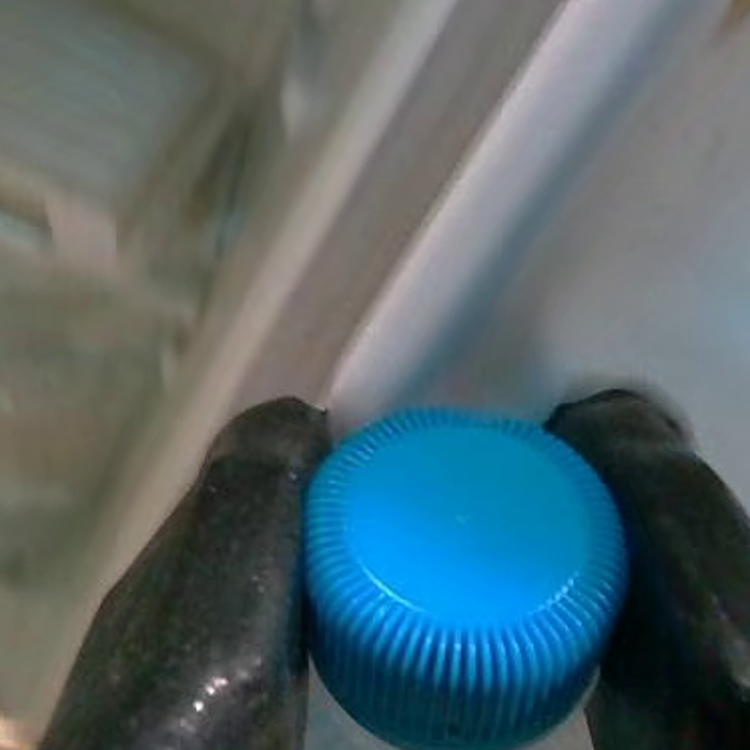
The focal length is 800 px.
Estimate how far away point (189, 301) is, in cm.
34.1
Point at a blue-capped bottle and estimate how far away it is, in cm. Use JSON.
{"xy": [466, 570], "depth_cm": 6.7}
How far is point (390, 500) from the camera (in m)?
0.071
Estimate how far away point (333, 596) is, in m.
0.066
